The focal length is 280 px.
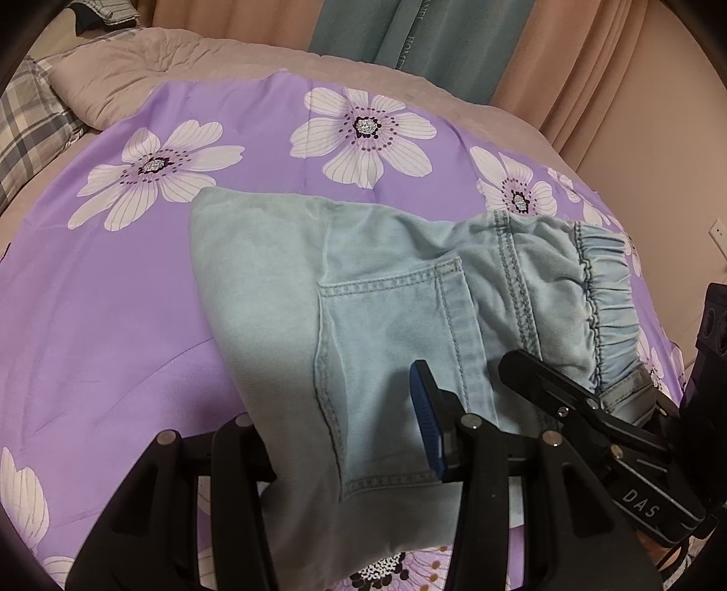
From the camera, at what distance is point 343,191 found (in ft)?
1.04

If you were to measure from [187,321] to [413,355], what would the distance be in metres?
0.15

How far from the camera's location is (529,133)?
2.747 ft

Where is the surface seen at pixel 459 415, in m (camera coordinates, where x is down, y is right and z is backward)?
(0.037, 0.030, -0.080)

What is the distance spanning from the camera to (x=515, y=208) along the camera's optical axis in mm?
402

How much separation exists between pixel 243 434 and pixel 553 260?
164mm

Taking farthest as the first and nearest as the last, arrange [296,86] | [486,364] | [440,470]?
1. [296,86]
2. [486,364]
3. [440,470]

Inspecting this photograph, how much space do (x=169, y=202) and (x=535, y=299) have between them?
0.33 meters

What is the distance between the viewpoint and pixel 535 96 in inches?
33.95

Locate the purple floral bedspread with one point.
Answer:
(113,291)

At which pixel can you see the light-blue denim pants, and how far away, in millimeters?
[390,318], 139 millimeters

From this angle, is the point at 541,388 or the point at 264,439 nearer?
the point at 264,439

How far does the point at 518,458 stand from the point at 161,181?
15.46 inches

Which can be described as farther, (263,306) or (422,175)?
(422,175)

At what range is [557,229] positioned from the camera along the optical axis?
13.2 centimetres

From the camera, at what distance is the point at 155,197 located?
0.23 metres

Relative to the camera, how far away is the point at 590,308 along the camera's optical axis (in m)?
0.11

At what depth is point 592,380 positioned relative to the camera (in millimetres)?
108

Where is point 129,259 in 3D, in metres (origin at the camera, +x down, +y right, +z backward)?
(-0.034, -0.207, -0.179)
